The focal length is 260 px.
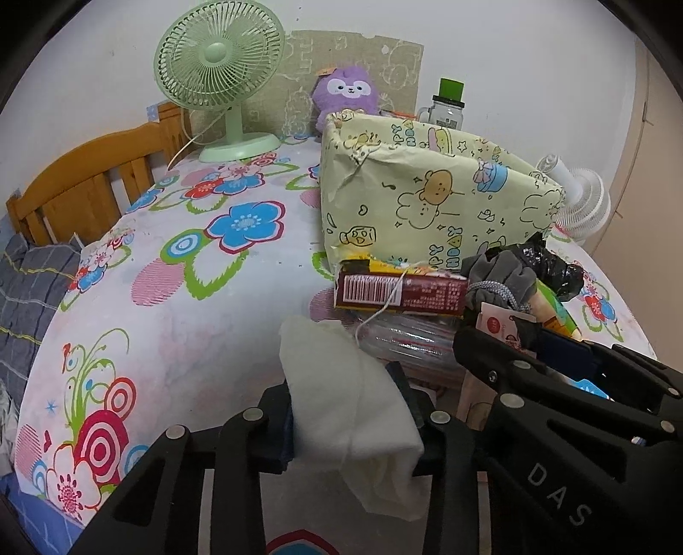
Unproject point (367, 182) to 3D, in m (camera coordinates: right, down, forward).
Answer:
(0.013, -0.065, 0.139)

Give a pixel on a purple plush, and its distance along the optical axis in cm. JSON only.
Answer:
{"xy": [346, 91], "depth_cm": 41.0}

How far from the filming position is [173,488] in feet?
0.14

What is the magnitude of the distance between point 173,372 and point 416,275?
0.507ft

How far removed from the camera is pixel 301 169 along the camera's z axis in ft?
1.18

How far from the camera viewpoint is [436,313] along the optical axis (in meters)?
0.14

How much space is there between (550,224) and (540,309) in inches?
3.59

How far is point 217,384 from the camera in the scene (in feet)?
0.43

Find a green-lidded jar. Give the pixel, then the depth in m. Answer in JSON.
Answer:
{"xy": [449, 107], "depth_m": 0.413}

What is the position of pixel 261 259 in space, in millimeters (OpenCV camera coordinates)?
(-69, -32, 208)

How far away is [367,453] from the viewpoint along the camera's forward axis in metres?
0.07

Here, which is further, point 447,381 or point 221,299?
point 221,299

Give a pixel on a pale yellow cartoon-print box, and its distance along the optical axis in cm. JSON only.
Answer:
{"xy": [431, 200], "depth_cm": 15.1}

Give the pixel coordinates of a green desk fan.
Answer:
(222,77)

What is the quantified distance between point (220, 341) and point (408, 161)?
0.513 feet

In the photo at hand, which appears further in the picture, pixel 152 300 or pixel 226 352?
pixel 152 300

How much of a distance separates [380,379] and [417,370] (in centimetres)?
4.9

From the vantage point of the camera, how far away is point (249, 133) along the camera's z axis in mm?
493

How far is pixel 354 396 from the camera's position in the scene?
80 mm

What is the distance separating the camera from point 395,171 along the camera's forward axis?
0.13 m

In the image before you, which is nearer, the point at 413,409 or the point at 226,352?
the point at 413,409

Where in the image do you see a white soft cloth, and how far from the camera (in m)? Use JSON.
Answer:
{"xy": [354, 406], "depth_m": 0.077}
